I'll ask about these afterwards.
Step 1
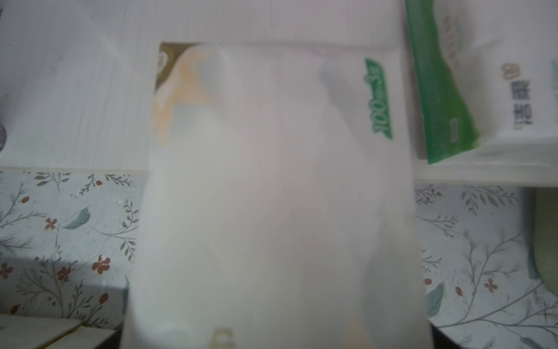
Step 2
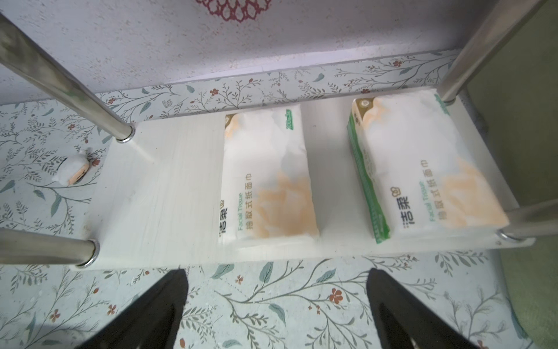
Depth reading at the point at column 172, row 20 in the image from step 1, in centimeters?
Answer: 17.0
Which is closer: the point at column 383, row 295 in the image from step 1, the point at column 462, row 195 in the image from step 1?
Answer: point at column 383, row 295 in the image from step 1
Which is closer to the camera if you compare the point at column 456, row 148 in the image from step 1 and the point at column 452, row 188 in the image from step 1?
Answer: point at column 456, row 148 in the image from step 1
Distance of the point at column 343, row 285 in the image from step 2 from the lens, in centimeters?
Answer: 24.8
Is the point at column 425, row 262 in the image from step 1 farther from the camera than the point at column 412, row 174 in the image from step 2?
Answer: yep
